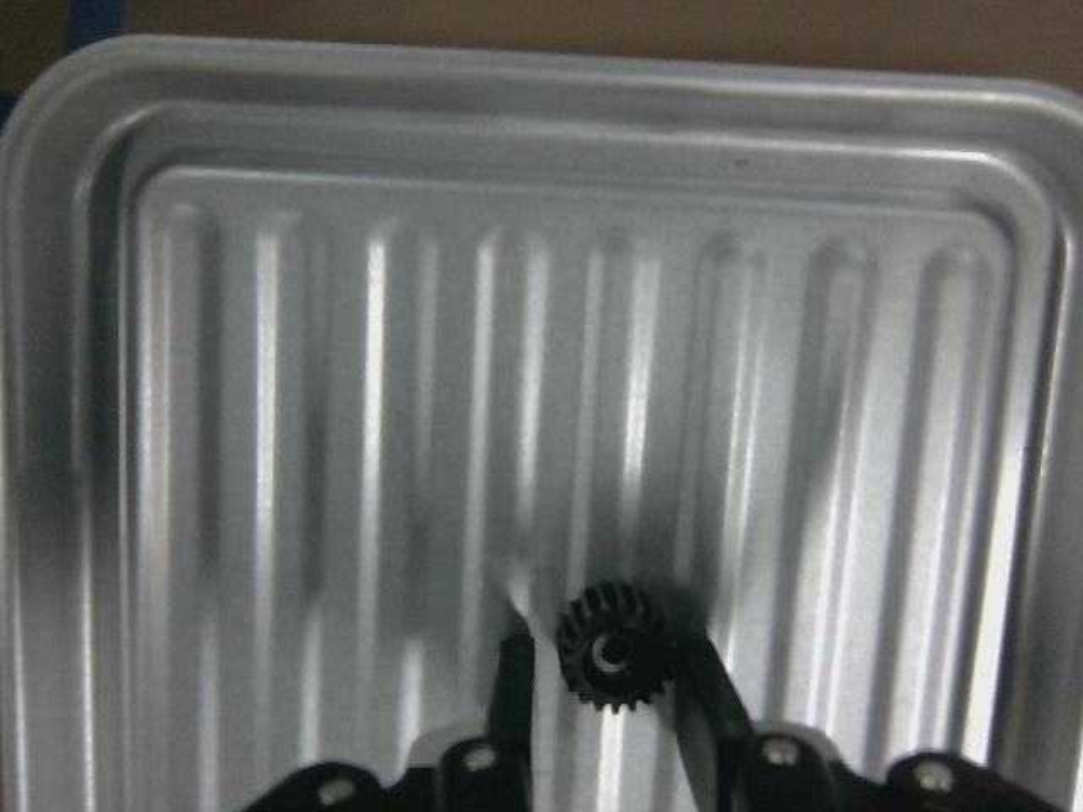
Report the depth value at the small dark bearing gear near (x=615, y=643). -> Roughly 147 millimetres
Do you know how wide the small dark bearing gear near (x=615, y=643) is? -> Roughly 21 millimetres
